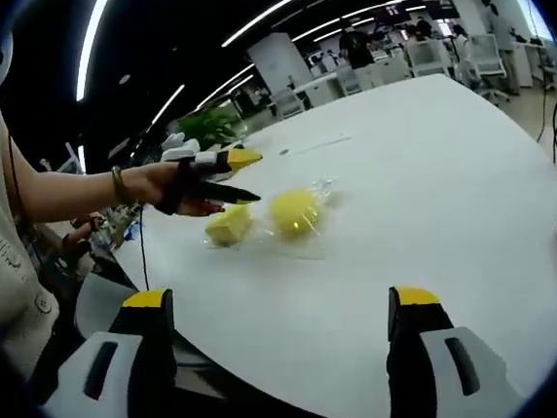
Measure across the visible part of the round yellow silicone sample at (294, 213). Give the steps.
Actual span ≈ 7.6 cm
Endpoints: (272, 219), (318, 208)
Apparent span = √((318 − 272)² + (219 − 208)²) = 47 px
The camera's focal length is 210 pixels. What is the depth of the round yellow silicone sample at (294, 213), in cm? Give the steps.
Depth = focal length × actual span / apparent span = 210 × 7.6 / 47 = 34.0 cm
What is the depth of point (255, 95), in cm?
545.4
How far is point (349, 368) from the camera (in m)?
0.13
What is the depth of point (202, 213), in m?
0.34
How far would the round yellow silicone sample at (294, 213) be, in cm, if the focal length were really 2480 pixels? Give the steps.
Depth = focal length × actual span / apparent span = 2480 × 7.6 / 47 = 401.0 cm
